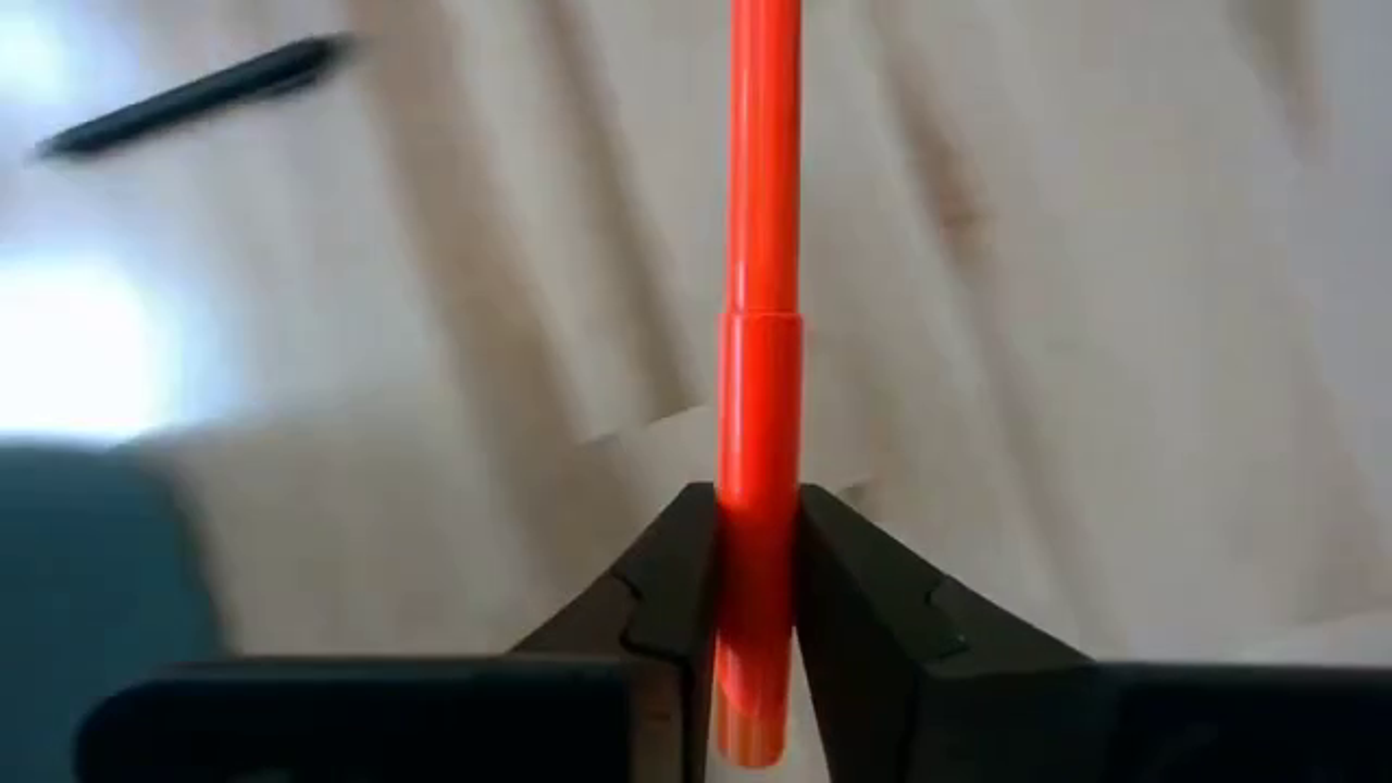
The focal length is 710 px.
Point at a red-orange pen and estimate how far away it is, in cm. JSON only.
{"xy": [762, 322], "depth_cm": 9.2}
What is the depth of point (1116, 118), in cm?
21.2
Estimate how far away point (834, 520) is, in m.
0.09
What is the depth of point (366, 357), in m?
0.27
